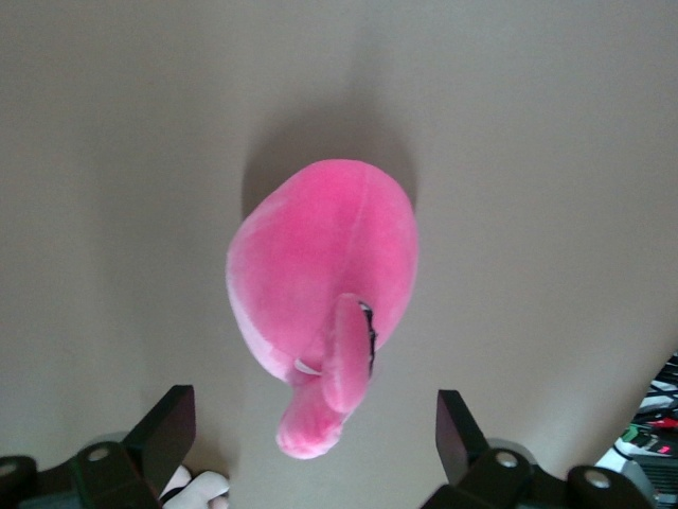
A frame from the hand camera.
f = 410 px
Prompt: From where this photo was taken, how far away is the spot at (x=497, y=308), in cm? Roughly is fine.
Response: 40 cm.

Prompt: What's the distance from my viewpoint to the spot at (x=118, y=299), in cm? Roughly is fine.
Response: 43 cm.

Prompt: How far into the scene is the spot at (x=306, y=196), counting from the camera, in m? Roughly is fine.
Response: 0.26 m.

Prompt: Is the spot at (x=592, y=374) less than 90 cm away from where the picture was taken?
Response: Yes.

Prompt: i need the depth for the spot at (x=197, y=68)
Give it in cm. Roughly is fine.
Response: 32 cm.

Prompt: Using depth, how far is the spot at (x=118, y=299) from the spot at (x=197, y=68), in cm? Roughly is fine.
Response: 26 cm.

